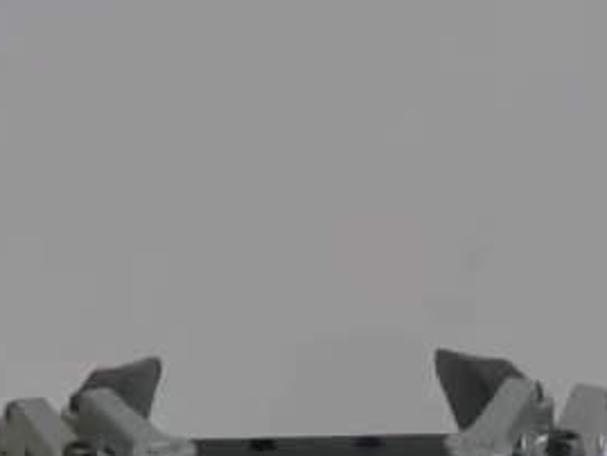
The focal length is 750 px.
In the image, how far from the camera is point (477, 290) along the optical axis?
0.388 m

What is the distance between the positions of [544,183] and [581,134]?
30mm

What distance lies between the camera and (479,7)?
39.8 centimetres

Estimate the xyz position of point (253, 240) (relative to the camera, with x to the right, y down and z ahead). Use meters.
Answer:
(-0.027, 0.007, 0.409)

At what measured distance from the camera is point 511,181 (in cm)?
38.9

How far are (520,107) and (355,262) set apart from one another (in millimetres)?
119

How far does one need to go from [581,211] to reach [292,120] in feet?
0.514

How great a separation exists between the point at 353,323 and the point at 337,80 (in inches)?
5.18

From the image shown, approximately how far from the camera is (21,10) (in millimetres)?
425

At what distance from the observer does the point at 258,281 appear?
0.408 meters

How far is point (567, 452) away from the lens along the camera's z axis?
158mm

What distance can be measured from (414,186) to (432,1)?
3.93 inches

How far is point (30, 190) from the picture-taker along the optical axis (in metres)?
0.422

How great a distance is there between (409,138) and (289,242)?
0.085 m

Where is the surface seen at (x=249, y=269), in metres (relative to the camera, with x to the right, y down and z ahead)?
(-0.030, 0.022, 0.409)

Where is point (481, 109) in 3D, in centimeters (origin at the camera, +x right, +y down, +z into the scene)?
(9.5, -6.3, 40.0)

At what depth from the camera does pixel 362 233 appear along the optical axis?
404 millimetres

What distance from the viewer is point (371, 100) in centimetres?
40.3
